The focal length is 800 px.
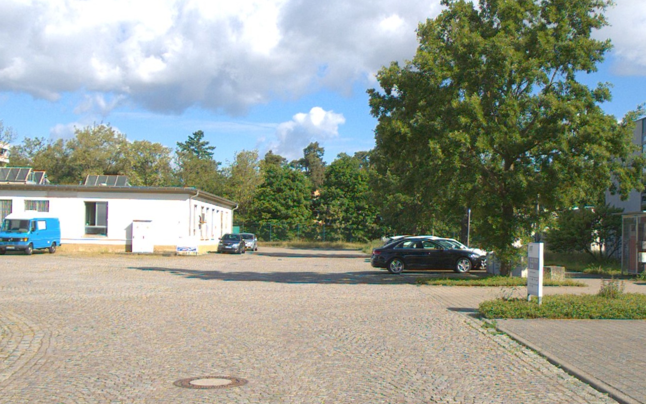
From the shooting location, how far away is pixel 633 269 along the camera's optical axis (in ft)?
96.2

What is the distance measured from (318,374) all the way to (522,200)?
1733 centimetres

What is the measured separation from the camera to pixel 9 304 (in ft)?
60.8

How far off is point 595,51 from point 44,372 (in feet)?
65.3

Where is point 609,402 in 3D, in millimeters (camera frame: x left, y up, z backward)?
(-2759, -1830, -7588)

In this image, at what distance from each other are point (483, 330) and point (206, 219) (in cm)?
4590

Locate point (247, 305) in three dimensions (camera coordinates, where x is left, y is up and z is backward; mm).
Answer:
(1686, -2201, -17999)

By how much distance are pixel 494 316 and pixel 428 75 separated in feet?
39.1

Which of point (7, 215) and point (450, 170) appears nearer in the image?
point (450, 170)

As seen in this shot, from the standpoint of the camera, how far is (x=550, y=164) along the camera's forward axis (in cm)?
2418

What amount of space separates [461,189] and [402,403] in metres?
17.2

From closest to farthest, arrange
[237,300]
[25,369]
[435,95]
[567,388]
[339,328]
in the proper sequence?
[567,388] → [25,369] → [339,328] → [237,300] → [435,95]

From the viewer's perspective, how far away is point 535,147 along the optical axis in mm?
25169

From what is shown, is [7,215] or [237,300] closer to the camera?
[237,300]

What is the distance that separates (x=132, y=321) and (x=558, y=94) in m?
16.2

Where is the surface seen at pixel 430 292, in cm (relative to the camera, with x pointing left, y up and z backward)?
(-304, -242, -2252)

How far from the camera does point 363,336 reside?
12.5 m

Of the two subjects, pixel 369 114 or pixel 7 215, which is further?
pixel 7 215

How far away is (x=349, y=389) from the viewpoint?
8184 millimetres

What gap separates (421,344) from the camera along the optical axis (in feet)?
37.7

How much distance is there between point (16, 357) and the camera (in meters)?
10.5

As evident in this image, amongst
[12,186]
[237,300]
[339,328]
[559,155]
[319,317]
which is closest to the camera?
[339,328]

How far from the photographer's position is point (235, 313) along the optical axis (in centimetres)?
1634
